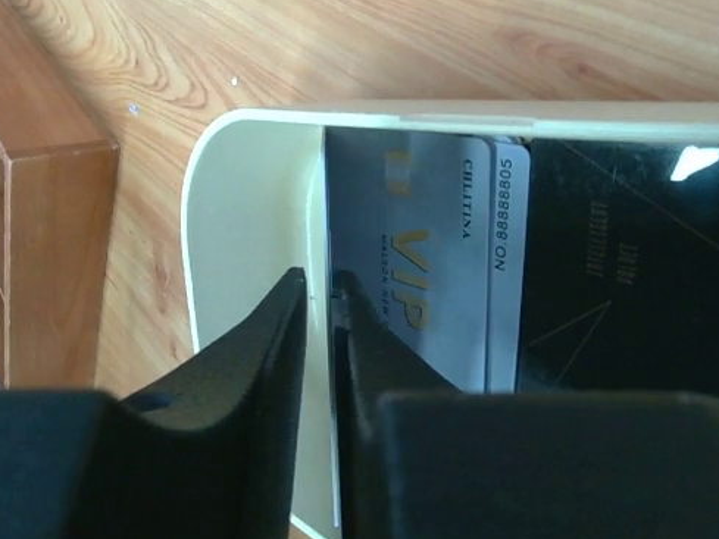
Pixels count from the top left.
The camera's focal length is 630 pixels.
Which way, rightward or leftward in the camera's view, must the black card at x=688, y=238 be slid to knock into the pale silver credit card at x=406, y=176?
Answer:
Leftward
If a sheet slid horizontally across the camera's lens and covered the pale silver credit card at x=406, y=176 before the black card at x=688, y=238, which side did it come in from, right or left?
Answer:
Left
